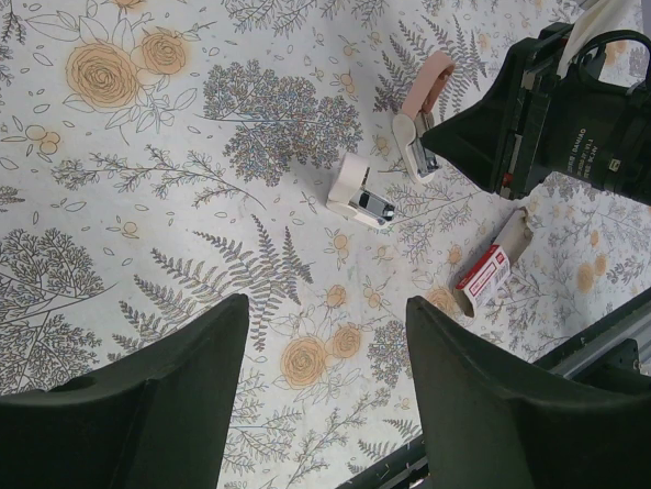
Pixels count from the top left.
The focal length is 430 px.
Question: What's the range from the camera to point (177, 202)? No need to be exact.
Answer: 0.28 metres

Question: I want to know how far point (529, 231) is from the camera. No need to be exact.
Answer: 0.47 metres

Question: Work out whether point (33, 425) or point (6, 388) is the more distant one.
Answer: point (6, 388)

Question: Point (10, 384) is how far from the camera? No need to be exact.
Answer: 0.24 metres

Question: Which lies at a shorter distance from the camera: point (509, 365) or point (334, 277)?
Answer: point (509, 365)

